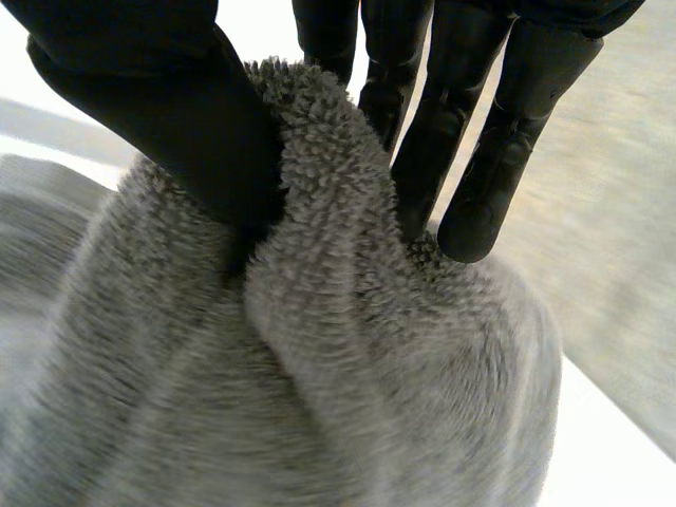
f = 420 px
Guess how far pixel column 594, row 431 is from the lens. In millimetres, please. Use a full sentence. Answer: The distance between the lens and pixel column 594, row 431 is 416 mm.
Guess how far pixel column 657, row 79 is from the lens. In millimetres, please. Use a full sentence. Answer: The distance between the lens and pixel column 657, row 79 is 521 mm.
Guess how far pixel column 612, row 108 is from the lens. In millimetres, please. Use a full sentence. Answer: The distance between the lens and pixel column 612, row 108 is 553 mm.
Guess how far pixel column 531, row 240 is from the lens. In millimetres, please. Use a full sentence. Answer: The distance between the lens and pixel column 531, row 240 is 610 mm.
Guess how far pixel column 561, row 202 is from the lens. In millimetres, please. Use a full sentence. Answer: The distance between the lens and pixel column 561, row 202 is 587 mm.
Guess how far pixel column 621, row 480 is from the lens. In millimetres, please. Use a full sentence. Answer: The distance between the lens and pixel column 621, row 480 is 362 mm.
